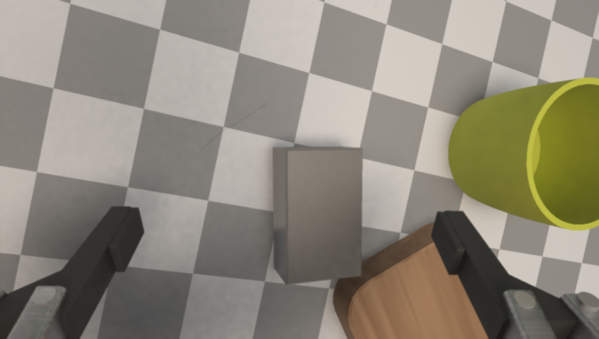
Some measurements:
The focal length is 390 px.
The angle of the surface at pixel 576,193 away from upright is 2°.
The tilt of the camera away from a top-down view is 18°.
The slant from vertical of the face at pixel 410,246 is 0°.
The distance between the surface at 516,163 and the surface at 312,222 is 8.6 cm.
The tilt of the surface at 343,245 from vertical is 90°.
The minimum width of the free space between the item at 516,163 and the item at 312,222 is 5.7 cm.
